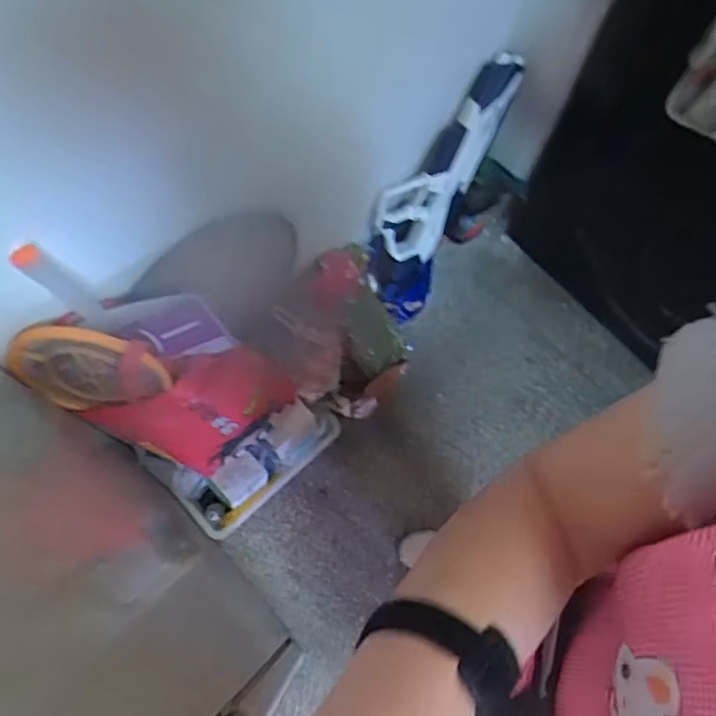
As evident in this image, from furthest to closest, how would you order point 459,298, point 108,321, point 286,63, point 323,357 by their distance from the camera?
1. point 459,298
2. point 323,357
3. point 108,321
4. point 286,63

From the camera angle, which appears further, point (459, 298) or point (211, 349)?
point (459, 298)

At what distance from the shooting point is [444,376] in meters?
1.59

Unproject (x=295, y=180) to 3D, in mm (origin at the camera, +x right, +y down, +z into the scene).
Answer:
(-119, -339, 1189)

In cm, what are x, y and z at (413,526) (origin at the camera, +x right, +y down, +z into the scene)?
(13.7, 41.5, 153.4)

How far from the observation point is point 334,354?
1.33 m

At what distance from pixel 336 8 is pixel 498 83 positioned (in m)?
0.56

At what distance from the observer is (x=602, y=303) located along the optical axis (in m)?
1.64

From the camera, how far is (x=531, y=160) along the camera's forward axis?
4.642 ft

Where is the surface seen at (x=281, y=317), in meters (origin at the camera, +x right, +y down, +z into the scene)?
(-0.159, -0.084, 1.290)

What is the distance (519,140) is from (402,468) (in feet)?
2.65

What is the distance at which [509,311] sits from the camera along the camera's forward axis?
1640 mm

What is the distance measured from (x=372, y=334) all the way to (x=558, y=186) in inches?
22.04

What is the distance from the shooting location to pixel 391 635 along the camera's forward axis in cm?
30.6

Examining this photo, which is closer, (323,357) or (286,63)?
(286,63)

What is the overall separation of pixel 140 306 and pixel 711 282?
133.8 cm

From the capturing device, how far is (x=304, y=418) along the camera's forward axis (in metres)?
1.35

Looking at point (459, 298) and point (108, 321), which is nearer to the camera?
point (108, 321)

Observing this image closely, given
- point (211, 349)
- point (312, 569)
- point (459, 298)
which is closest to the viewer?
point (211, 349)

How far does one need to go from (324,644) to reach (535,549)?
3.903 ft

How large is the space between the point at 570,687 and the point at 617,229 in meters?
1.27

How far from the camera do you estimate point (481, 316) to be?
1630 mm

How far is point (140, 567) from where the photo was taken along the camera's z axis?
45.54 inches
